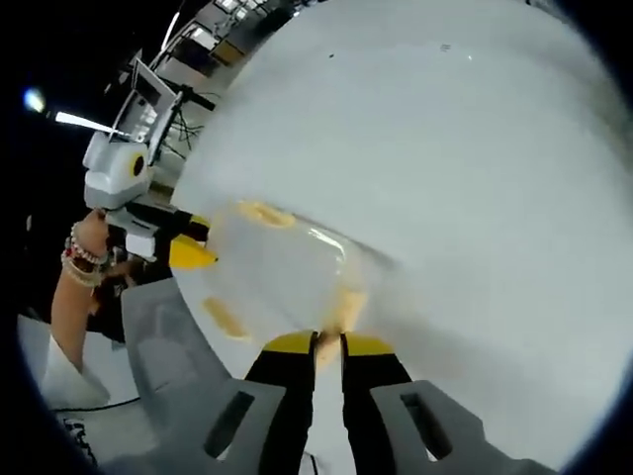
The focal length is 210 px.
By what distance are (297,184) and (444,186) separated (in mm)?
172

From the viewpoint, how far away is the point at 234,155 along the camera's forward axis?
1.198 feet

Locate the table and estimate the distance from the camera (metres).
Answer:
[475,178], 0.147 metres

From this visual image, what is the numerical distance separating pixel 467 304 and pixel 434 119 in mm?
186

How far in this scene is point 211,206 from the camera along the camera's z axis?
376mm

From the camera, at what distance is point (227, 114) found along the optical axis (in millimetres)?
459

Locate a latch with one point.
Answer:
(341,309)

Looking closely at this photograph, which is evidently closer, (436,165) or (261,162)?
(436,165)

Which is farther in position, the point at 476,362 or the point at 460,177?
the point at 460,177

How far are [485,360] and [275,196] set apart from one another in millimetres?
303

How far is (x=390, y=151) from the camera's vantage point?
19.6 centimetres

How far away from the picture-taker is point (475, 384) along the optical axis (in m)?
0.113

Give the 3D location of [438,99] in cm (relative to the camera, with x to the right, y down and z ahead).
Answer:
(13.1, -16.1, 17.2)

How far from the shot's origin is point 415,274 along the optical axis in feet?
0.545

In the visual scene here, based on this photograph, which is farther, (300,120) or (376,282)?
(300,120)

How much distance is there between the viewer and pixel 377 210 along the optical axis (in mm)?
195

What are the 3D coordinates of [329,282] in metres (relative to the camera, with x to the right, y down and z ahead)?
(0.006, 0.041, 0.205)

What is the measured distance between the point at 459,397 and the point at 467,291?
0.101 m

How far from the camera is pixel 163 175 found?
147.4cm

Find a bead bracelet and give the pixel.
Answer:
(79, 259)
